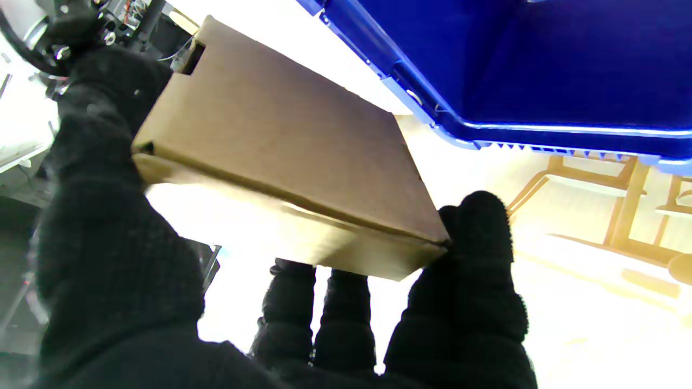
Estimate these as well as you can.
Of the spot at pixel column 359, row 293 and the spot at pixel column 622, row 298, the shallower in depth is the spot at pixel column 359, row 293.
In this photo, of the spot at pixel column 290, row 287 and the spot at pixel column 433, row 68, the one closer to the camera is the spot at pixel column 290, row 287.
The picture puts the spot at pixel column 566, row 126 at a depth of 21.3 centimetres.
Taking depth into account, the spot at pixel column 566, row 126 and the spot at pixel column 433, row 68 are 11.1 centimetres apart.
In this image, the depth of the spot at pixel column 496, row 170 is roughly 63.5 centimetres.
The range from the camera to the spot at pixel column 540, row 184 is 57.5 centimetres.
